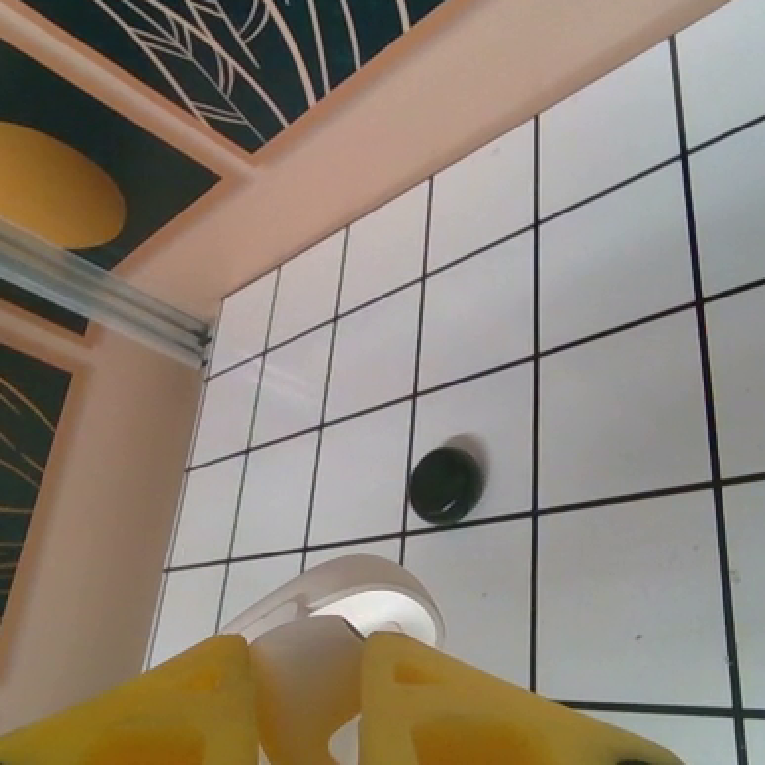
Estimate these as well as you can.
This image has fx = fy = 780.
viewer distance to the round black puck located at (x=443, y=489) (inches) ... 19
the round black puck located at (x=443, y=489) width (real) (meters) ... 0.05
